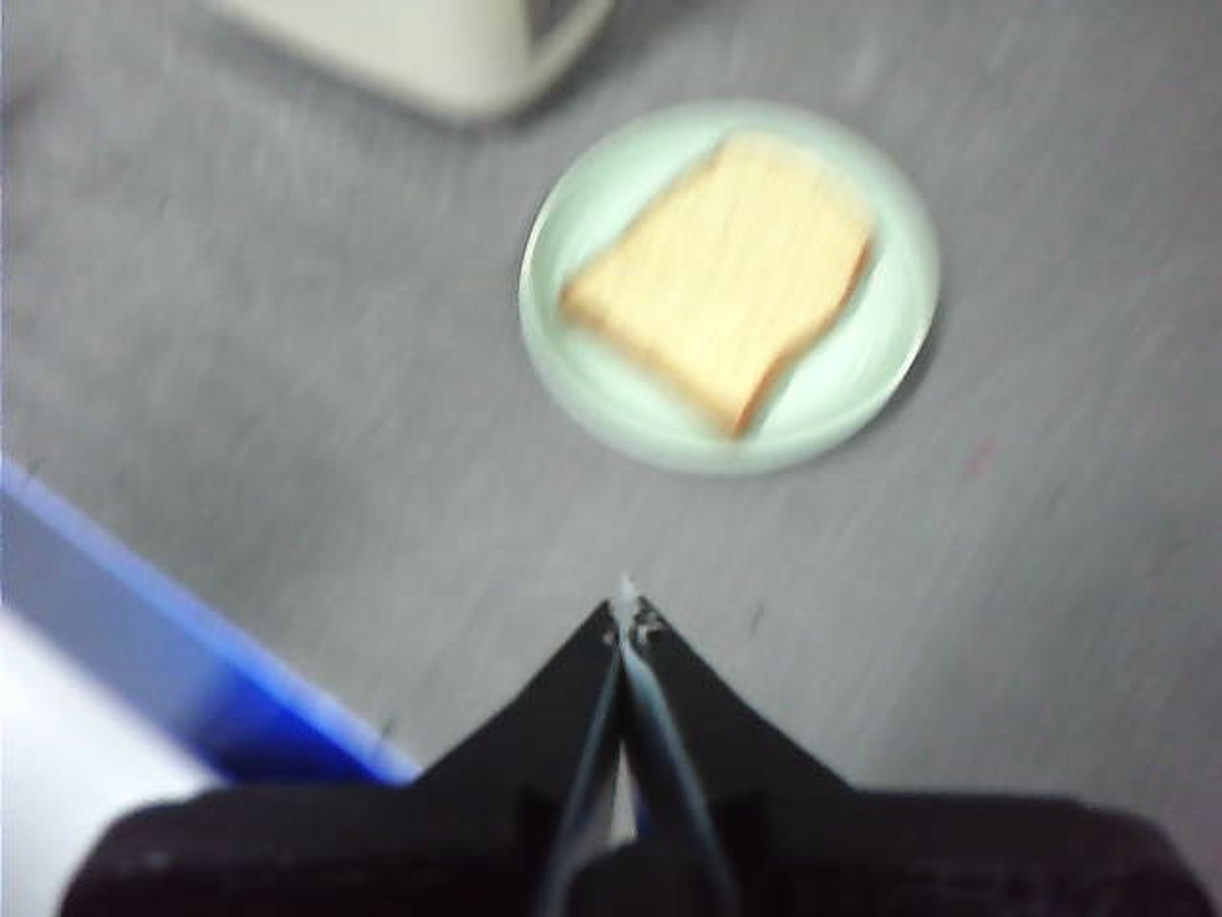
the bread measured width (cm) ... 11.2
